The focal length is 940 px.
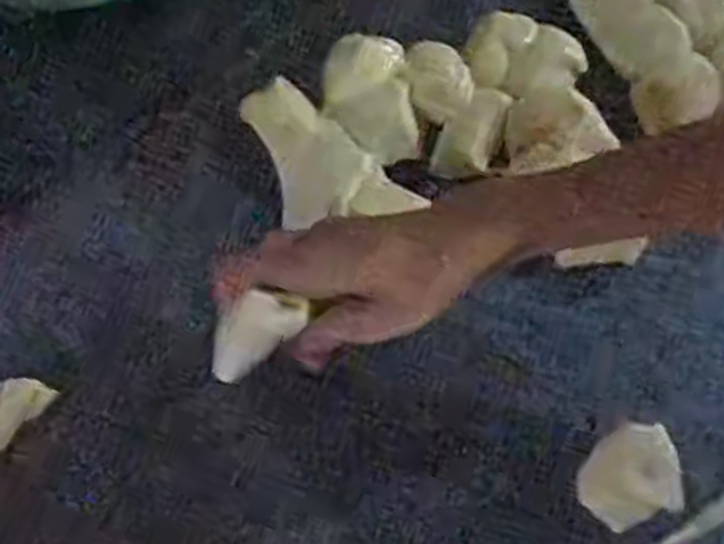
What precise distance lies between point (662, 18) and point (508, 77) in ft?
0.344

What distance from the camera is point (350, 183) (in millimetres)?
584

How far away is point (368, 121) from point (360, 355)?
15.2cm

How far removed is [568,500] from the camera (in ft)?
1.683

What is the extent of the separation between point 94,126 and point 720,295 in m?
0.381

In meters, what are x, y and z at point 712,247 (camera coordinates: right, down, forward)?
(0.198, -0.014, 0.539)

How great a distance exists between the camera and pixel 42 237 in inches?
22.23

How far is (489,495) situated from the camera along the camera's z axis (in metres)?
0.517

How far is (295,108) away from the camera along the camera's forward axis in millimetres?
594

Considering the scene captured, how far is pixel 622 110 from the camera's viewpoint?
1.879 ft

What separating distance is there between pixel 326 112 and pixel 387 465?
0.731 ft

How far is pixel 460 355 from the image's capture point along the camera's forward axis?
1.755 ft

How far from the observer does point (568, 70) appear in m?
0.587

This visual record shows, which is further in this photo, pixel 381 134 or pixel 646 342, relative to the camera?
pixel 381 134

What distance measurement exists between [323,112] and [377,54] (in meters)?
0.051

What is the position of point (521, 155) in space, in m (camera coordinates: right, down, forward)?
(0.096, -0.071, 0.569)

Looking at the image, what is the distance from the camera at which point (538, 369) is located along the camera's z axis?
0.532 metres

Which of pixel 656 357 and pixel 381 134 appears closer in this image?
pixel 656 357

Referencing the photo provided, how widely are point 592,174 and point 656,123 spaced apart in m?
0.055

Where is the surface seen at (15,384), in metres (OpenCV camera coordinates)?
(-0.199, 0.064, 0.536)
